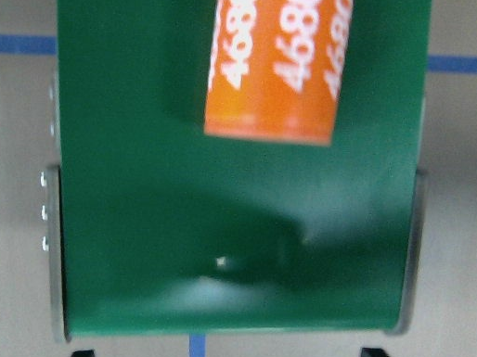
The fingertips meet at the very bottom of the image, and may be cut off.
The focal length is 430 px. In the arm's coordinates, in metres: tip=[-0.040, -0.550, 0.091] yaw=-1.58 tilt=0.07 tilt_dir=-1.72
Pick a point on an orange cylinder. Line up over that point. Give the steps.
Orange cylinder: pixel (281, 27)
Where the gripper would land: (219, 320)
Gap right in the picture ≈ 0.021 m
Gap up in the picture ≈ 0.119 m
Picture right, in the arm's axes = (cos(yaw), sin(yaw)) = (cos(-1.58), sin(-1.58)) = (-0.009, -1.000)
Picture up, in the arm's axes = (-sin(yaw), cos(yaw)) = (1.000, -0.009)
Move = gap right × picture right + gap up × picture up = 0.021 × (-0.009, -1.000) + 0.119 × (1.000, -0.009) = (0.119, -0.022) m
New position = tip + move = (-0.040, -0.550) + (0.119, -0.022) = (0.079, -0.572) m
Distance to move = √(0.119² + (-0.022)²) = 0.121 m
Lined up before moving (within 0.02 m)? 0.121 ≥ 0.02, so no
